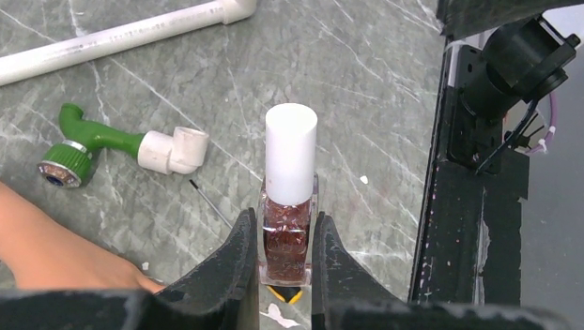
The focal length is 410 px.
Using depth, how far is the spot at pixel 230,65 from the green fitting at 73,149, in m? roughly 0.203 m
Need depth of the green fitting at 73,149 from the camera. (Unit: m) roughly 0.379 m
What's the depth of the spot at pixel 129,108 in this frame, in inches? roughly 17.5 in
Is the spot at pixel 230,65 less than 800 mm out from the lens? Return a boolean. true
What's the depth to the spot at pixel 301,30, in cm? roughly 54.3 cm
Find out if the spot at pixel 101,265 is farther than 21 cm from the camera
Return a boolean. true
